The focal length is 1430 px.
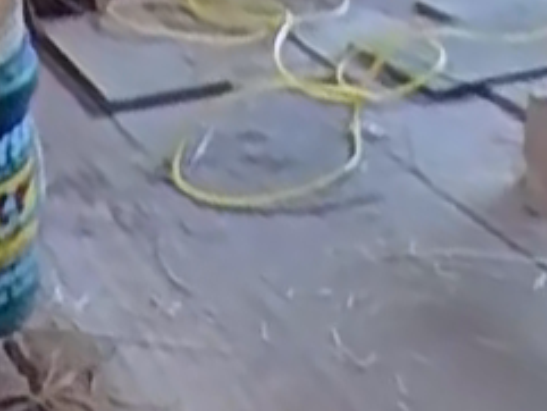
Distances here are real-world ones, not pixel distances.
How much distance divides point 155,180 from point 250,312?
41.7 centimetres

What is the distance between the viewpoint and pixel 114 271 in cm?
182.0

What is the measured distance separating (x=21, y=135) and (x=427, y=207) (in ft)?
1.85

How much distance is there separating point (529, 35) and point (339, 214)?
1.238 feet

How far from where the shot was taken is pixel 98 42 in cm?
252.0

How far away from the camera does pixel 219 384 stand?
154.6 centimetres

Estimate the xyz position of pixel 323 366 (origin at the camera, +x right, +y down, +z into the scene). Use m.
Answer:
(0.055, 0.176, 1.555)

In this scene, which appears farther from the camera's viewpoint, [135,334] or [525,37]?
[525,37]

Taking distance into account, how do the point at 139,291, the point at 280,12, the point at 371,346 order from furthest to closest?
the point at 280,12 → the point at 139,291 → the point at 371,346

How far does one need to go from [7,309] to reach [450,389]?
0.51 meters

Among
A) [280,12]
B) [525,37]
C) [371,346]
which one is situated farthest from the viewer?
[280,12]

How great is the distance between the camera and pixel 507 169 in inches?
78.78

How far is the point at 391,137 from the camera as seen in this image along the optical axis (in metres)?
2.06

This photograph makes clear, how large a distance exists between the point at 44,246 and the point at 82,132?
1.329 feet

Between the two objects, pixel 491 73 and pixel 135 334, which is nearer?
pixel 135 334

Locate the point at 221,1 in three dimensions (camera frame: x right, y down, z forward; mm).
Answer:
(-99, -394, 2776)

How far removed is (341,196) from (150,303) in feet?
1.24

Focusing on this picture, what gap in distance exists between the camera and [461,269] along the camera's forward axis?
175.0 centimetres

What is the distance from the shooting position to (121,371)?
1587 millimetres

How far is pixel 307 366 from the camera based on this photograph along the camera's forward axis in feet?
5.09

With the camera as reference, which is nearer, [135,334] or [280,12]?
[135,334]

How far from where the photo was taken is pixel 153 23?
2.66m

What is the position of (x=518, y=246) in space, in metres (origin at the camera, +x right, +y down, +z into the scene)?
(0.307, 0.051, 1.771)
